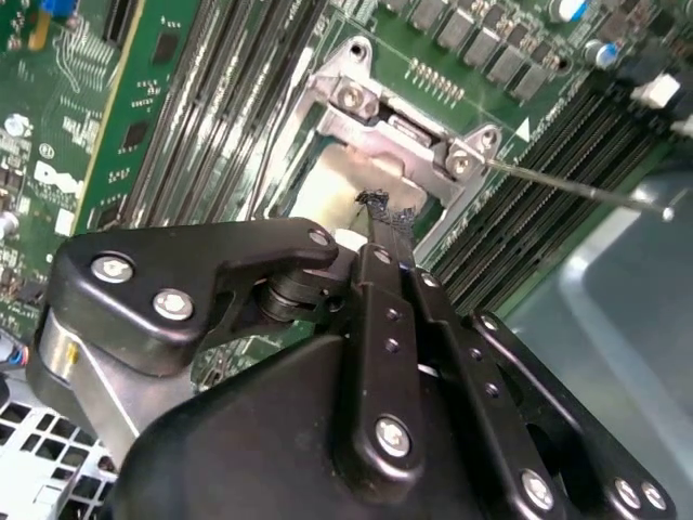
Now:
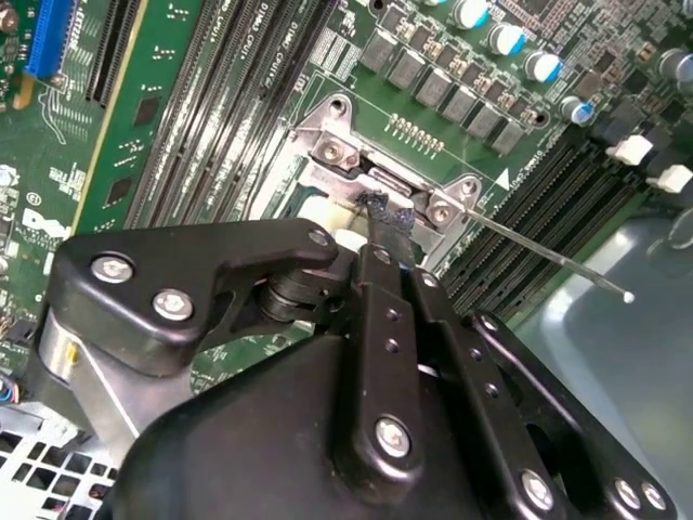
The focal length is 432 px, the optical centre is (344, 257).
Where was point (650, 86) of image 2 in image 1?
[676, 28]
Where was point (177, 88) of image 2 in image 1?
[195, 30]
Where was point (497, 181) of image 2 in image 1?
[517, 132]
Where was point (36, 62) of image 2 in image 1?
[52, 1]
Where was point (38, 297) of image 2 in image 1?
[48, 258]
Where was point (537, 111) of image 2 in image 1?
[560, 56]
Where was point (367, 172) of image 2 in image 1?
[386, 120]
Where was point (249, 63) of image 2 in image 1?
[268, 4]
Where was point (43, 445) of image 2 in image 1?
[52, 417]
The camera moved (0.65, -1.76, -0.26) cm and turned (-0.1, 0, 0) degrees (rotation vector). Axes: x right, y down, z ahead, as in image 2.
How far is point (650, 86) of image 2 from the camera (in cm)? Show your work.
Same point in image 1: (676, 28)
Lens distortion: small
Corrected for the turn = (676, 28) rotated by (0.1, 0, 0) degrees = (676, 27)
Disparity in y = 27 - 86 = -59 px
Pixels from centre = 27 - 257 = -230 px
Depth = (focal length · move down - pixels from centre · move ahead) / disparity = (432 · (-1.76) - (-230) · (-0.26)) / (-59) = (-760.32 - 59.8) / (-59) = -820.12 / (-59) = 13.9 cm
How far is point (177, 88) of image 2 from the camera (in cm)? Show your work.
Same point in image 1: (195, 30)
Lens distortion: small
Corrected for the turn = (195, 30) rotated by (0.1, 0, 0) degrees = (195, 29)
Disparity in y = 29 - 88 = -59 px
Pixels from centre = 29 - 257 = -228 px
Depth = (focal length · move down - pixels from centre · move ahead) / disparity = (432 · (-1.76) - (-228) · (-0.26)) / (-59) = (-760.32 - 59.28) / (-59) = -819.6 / (-59) = 13.9 cm
